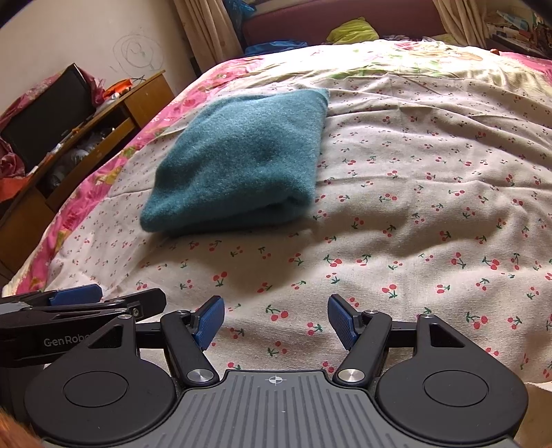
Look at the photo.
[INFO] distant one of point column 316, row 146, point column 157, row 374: point column 316, row 146
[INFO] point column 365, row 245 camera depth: 23.3 cm
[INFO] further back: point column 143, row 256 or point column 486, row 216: point column 143, row 256
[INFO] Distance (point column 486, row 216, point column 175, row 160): 38.0 cm
